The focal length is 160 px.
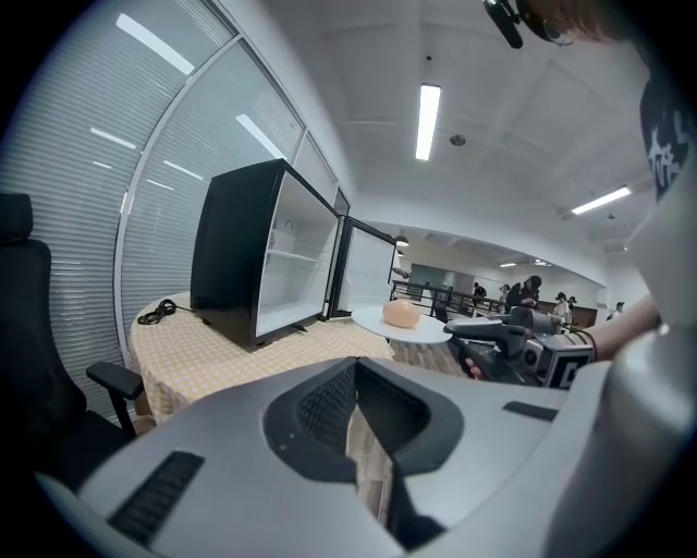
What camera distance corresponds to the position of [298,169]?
1503 millimetres

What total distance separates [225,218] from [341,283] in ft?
1.658

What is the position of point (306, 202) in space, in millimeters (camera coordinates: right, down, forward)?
(-150, -266, 534)

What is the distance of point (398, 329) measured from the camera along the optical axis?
19.1cm

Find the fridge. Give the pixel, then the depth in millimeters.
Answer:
[261, 262], 354 millimeters

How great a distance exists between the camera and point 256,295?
0.357 m

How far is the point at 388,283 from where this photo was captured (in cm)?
95.9

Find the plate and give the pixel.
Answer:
(427, 327)

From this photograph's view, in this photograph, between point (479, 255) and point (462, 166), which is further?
point (479, 255)

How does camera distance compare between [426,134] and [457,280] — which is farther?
[457,280]

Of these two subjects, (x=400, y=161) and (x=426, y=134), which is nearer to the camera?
(x=426, y=134)

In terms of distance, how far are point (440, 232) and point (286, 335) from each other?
3.308 meters

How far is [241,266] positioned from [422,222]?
10.863 feet

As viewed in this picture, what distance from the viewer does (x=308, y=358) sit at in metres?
0.415

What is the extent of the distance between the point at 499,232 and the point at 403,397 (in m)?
3.929

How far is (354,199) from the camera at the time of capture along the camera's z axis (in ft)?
11.112

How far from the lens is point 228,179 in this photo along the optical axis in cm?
38.8

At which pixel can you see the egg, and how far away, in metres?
(401, 313), 0.196 metres

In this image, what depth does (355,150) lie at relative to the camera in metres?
2.731

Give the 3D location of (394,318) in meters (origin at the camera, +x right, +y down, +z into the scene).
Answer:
(0.056, 0.050, 0.197)
